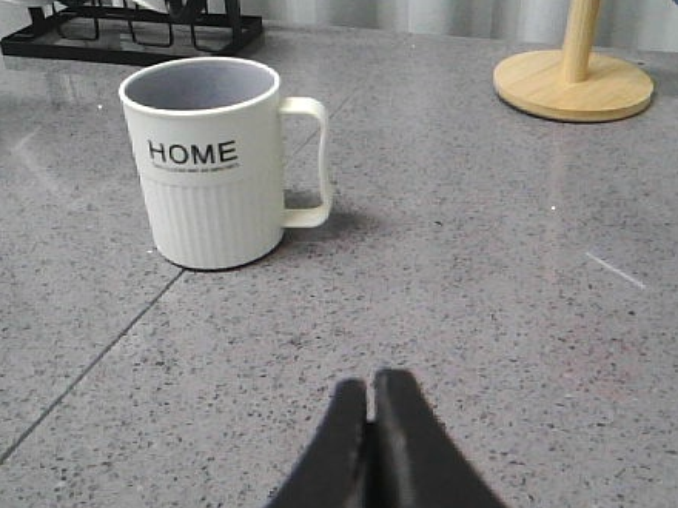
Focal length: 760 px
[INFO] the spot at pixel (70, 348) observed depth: 15 inches
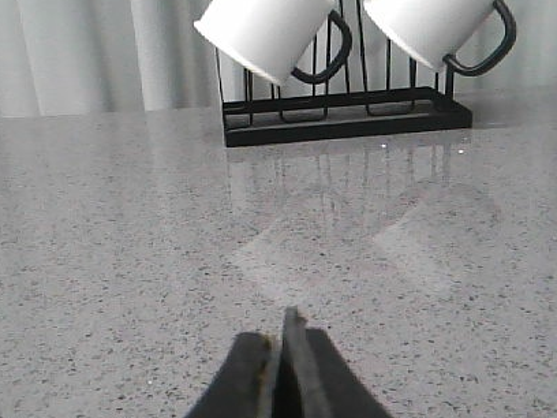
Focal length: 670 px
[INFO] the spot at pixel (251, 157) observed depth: 22 inches
